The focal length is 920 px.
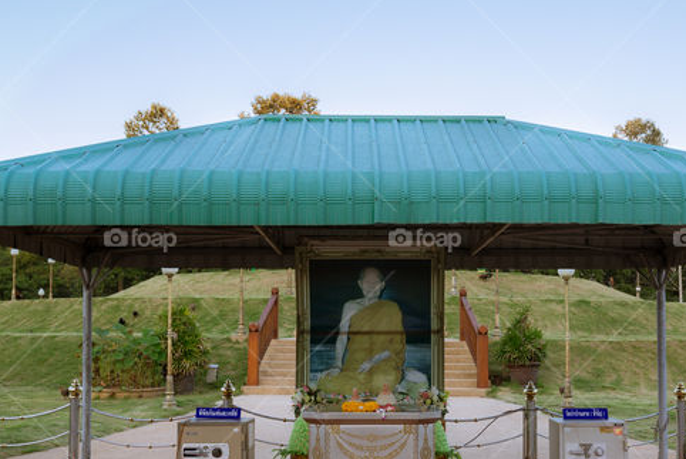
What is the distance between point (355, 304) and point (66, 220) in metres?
4.55

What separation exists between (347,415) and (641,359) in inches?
1047

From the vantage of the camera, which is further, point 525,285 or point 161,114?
point 161,114

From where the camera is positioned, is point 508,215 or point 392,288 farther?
point 392,288

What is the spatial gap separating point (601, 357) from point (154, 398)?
1630cm

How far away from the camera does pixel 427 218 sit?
8520 millimetres

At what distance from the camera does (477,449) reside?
1811 cm

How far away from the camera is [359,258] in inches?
483

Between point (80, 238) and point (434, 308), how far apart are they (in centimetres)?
470

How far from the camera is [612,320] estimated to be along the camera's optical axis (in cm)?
4004

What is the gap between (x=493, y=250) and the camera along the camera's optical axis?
14028mm

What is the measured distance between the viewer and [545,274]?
178ft

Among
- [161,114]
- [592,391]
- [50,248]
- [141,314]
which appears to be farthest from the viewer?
[161,114]

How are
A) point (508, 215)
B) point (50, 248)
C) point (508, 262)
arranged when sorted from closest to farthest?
point (508, 215)
point (50, 248)
point (508, 262)

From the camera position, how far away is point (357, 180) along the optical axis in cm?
862

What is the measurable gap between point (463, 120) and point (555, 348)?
948 inches

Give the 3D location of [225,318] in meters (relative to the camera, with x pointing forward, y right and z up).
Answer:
(40.68, -5.12, -3.91)

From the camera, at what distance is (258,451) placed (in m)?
18.0

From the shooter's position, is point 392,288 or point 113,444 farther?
point 113,444

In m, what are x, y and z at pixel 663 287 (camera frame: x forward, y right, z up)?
(12.72, 4.52, -0.81)

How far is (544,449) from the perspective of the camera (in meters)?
17.7

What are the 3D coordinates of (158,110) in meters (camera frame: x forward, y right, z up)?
(62.70, -12.21, 7.87)

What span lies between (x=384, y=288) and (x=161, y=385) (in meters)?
17.8
